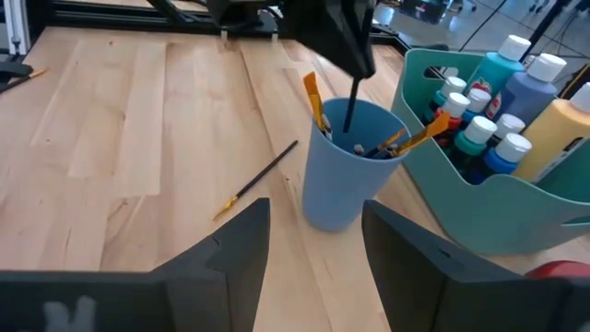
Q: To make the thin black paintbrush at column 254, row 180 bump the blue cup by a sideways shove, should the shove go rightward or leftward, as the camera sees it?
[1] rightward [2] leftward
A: [1] rightward
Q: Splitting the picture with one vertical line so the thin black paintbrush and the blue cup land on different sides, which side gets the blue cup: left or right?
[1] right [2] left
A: [1] right
